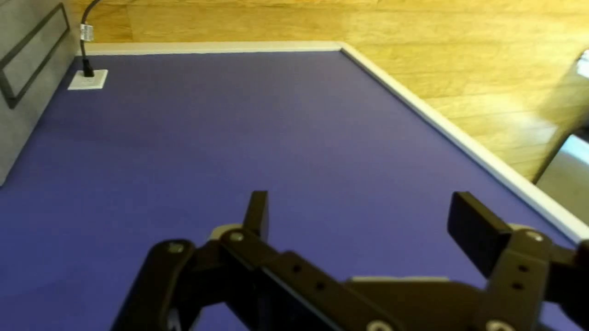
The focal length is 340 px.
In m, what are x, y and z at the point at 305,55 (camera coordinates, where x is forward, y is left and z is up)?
(1.295, -0.034, 0.427)

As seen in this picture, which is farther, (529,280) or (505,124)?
(505,124)

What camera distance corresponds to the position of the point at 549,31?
1810mm

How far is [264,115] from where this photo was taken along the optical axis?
33.44 inches

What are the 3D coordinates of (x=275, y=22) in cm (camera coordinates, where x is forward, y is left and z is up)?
(134.3, 8.2, 57.7)

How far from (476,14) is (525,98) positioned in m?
0.798

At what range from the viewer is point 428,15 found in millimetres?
1531

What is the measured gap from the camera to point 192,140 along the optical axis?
2.395 ft

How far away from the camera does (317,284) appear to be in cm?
8.5

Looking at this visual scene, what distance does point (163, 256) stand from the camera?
103 mm

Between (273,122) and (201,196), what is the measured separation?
12.24 inches

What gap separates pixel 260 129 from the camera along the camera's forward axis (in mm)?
789

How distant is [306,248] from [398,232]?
0.154 m

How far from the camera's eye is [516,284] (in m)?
0.085

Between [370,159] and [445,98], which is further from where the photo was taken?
[445,98]

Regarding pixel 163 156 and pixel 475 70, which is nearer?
pixel 163 156

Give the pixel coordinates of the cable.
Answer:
[83,48]

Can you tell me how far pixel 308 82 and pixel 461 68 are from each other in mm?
1129
